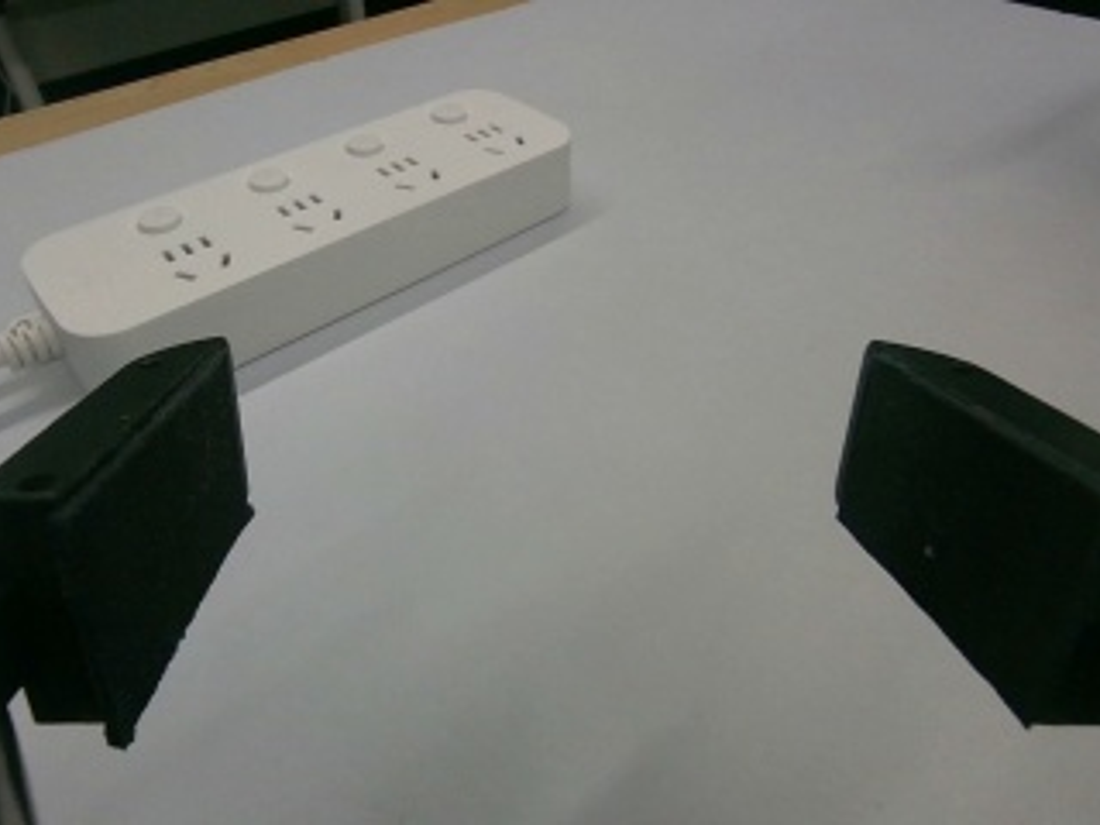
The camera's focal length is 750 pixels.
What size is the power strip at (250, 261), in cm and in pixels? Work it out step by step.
Real span ~ 19.5 cm
Edges: (59, 329), (569, 150)
Span in pixels = sqrt((569 - 59)**2 + (329 - 150)**2) = 541 px
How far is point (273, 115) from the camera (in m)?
0.396
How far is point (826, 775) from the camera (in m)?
0.156
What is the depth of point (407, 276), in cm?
27.7
